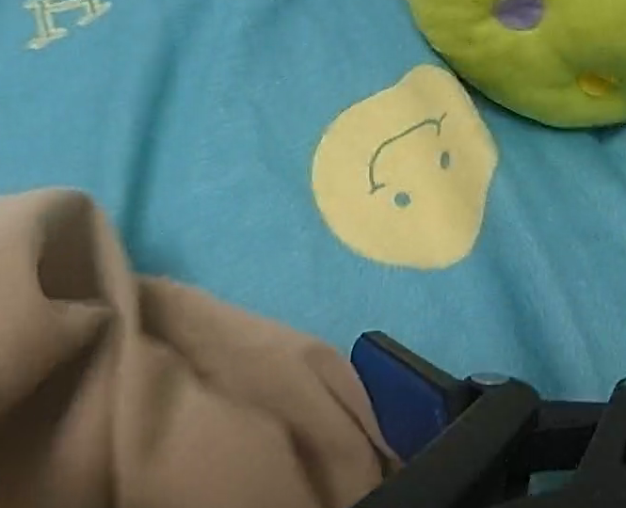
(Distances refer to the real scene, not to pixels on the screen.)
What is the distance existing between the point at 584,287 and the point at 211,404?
0.101 meters

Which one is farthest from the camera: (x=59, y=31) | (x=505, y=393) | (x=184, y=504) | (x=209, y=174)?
(x=59, y=31)

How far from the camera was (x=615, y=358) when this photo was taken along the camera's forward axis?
0.533 feet

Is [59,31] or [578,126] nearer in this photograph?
[578,126]

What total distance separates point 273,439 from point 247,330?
0.091 feet

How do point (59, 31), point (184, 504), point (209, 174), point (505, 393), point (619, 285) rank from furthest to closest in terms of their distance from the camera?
point (59, 31) → point (209, 174) → point (619, 285) → point (184, 504) → point (505, 393)

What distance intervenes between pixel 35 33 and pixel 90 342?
205 millimetres

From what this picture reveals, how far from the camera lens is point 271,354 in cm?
15.0

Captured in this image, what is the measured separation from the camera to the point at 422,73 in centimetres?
22.9

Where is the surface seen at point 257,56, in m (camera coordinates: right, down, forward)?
(-0.019, -0.072, 0.251)

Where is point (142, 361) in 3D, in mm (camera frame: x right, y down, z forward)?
(-34, 22, 137)

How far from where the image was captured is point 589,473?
7.5 cm

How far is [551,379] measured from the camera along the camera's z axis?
0.164 m

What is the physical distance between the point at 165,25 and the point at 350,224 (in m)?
0.130

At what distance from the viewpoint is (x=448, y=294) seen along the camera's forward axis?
0.598 ft

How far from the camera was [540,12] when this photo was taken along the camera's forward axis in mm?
196

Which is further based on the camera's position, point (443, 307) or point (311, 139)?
point (311, 139)

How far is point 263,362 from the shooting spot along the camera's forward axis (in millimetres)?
149

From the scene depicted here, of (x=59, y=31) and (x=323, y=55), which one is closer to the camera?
(x=323, y=55)

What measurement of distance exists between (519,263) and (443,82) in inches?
2.79

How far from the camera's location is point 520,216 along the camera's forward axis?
0.190 meters

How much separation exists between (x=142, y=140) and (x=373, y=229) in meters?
0.088

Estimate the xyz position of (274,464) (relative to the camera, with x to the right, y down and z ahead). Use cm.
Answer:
(-0.6, 4.1, 13.4)
